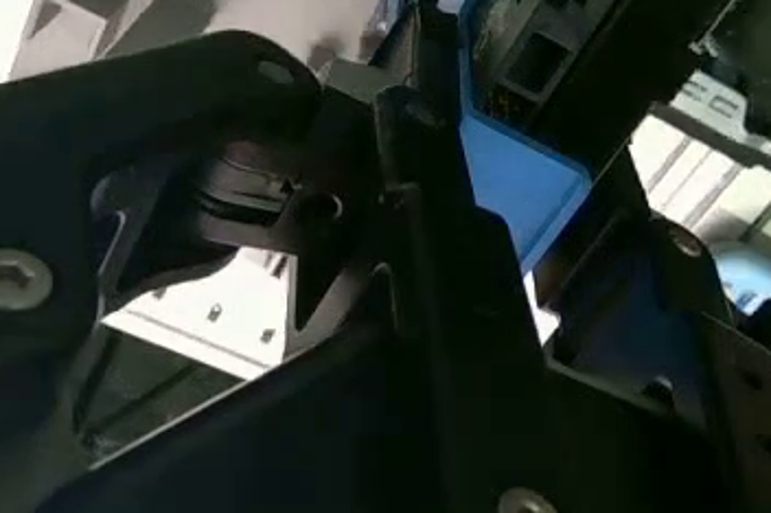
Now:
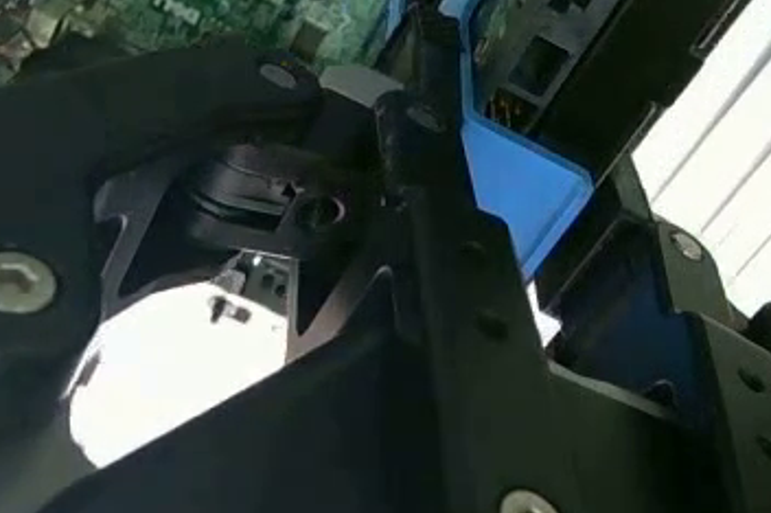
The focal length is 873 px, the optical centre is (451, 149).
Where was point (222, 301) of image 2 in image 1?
hidden
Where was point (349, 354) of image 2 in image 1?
on the gripper
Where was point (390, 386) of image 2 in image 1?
on the gripper
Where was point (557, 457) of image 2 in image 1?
on the gripper
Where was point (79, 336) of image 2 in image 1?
on the gripper
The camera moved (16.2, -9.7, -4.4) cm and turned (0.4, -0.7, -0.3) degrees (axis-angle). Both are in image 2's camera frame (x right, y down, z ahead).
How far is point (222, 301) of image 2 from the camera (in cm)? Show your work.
In image 1: hidden, so can't triangulate
Depth by eye ≈ 36.1 cm
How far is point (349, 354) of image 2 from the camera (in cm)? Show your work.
In image 1: it moves with the camera, so can't triangulate
Depth by eye ≈ 8.0 cm
